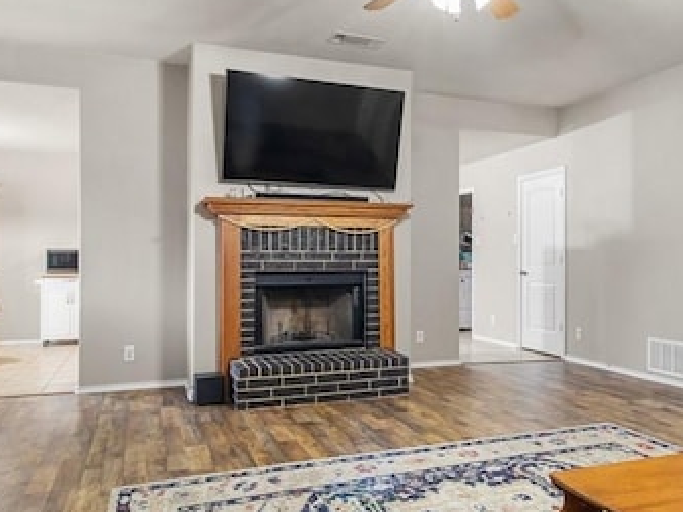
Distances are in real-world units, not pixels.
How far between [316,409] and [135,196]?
2.28 m

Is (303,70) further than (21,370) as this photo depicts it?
No

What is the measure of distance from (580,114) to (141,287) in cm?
447

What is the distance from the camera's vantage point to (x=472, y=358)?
20.2 feet

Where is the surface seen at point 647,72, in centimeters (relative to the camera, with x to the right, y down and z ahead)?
(262, -157, 490)

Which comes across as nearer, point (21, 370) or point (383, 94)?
point (383, 94)

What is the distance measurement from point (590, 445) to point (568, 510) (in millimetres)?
1498

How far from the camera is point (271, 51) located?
4728 millimetres

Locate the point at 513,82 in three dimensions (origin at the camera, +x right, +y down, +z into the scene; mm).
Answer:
(1572, -1573, 5311)

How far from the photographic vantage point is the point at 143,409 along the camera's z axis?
425 cm

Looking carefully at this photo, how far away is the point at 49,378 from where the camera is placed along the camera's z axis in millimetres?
5537

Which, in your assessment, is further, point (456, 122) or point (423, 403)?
point (456, 122)

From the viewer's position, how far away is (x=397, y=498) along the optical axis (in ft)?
8.28

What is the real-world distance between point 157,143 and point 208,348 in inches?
68.5

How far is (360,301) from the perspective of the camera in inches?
194

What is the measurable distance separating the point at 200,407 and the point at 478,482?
2.30 meters

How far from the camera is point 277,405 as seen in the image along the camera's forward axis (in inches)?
167

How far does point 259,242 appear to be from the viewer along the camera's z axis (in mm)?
4646

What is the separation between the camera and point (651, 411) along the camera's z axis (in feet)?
12.6

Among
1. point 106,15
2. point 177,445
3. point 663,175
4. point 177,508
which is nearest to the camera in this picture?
point 177,508

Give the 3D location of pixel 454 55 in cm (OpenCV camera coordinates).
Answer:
(91, -159, 470)

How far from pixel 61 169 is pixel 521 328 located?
6292 millimetres

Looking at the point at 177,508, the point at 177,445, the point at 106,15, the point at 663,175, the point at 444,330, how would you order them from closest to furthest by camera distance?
the point at 177,508 → the point at 177,445 → the point at 106,15 → the point at 663,175 → the point at 444,330
